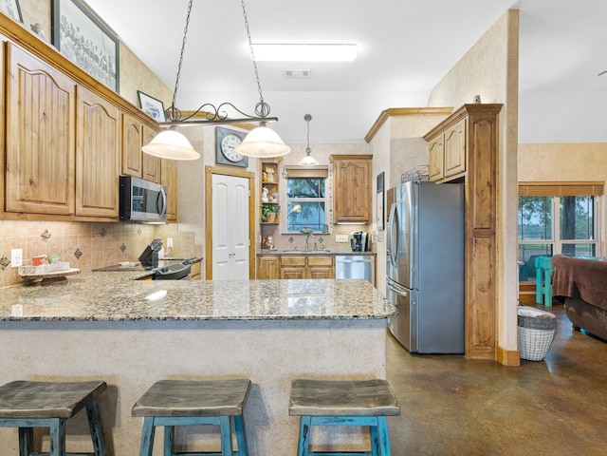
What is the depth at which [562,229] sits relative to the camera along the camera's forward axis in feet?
18.8

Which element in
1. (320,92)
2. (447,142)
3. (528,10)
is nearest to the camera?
(528,10)

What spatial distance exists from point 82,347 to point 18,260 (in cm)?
107

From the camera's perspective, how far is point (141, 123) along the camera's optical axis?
3.34 metres

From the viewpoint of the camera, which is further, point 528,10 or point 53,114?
point 528,10

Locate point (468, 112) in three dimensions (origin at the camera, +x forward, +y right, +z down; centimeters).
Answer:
(311, 147, -103)

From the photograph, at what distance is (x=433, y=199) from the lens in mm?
3312

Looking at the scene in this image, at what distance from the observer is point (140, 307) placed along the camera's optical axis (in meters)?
1.53

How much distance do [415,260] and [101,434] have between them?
9.02 feet

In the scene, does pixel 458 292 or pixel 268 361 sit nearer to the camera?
pixel 268 361

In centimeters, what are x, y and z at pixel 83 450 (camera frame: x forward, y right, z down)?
(162, -102, 103)

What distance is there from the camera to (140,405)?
1238mm

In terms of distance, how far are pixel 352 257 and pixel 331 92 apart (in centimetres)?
239

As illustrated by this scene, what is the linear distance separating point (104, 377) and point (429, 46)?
3837 millimetres

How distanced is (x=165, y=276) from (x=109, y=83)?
72.9 inches

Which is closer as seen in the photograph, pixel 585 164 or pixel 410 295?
pixel 410 295

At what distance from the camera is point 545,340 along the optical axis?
3059 mm

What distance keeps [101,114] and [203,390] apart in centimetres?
231

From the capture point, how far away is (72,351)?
5.11ft

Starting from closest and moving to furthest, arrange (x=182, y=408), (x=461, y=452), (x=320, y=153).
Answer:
(x=182, y=408) < (x=461, y=452) < (x=320, y=153)

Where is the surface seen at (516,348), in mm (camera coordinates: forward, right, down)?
(3043, 1862, 1049)

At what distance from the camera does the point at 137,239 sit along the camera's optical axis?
379cm

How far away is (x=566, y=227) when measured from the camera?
18.8ft
